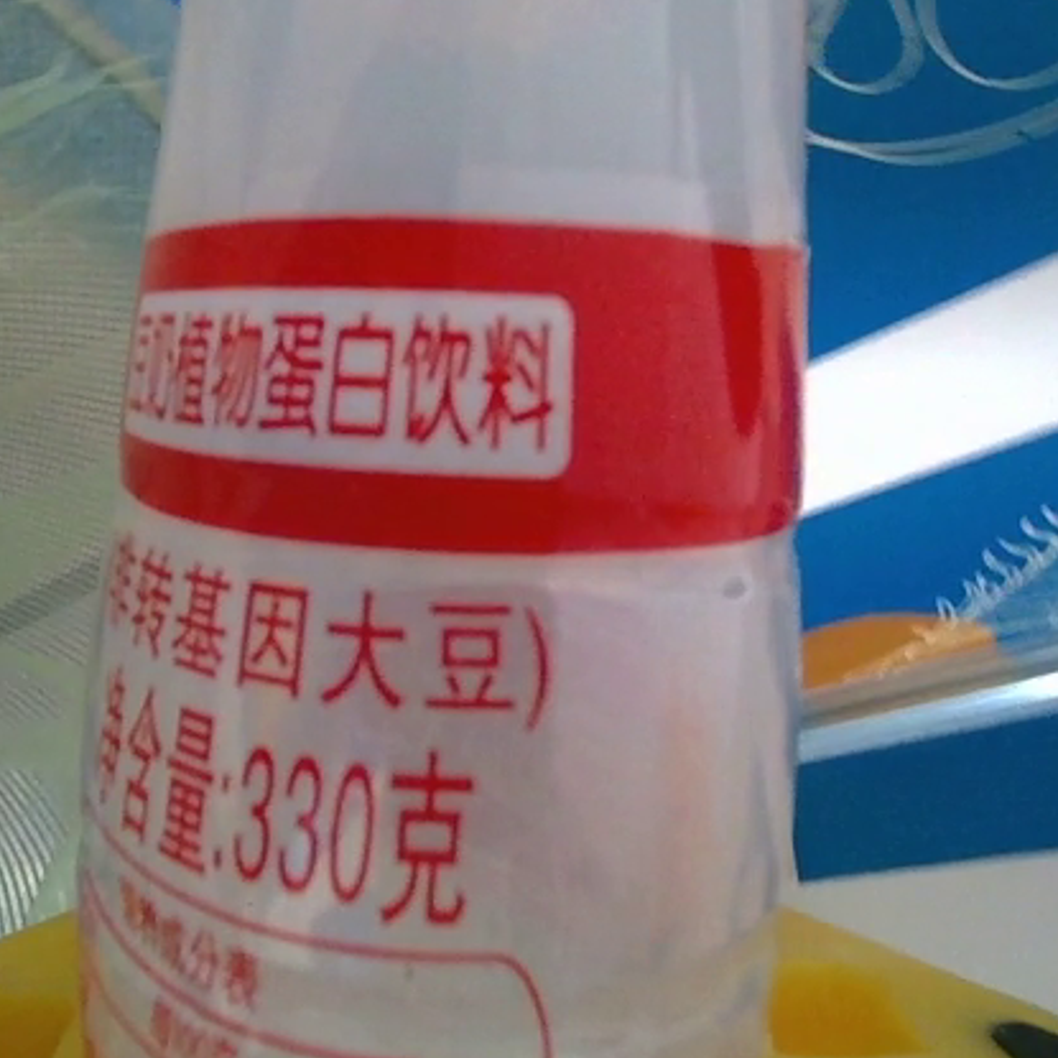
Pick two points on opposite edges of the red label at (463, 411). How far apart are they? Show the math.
Real span ≈ 1.8 cm
Edge pixels: (457, 552), (472, 226)
Span in the image = sqrt((472 - 457)^2 + (552 - 226)^2) = 326 px
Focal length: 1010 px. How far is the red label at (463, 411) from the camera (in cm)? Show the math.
Depth = focal length * real span / span in the image = 1010 * 1.8 / 326 = 5.6 cm
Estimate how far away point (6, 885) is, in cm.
30.0
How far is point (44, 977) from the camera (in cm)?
7.2
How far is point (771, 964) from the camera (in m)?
0.069
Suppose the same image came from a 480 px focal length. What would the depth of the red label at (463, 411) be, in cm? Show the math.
Depth = focal length * real span / span in the image = 480 * 1.8 / 326 = 2.7 cm
